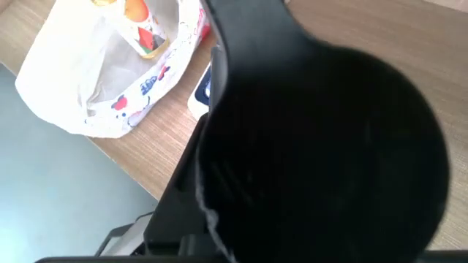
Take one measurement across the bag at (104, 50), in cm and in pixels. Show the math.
Physical size: about 21.0 cm
Edge pixels: (46, 19), (171, 87)
Size in the image = sqrt((171 - 46)^2 + (87 - 19)^2) = 142 px
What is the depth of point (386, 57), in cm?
35.0
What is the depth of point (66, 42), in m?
0.379
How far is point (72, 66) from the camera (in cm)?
39.7
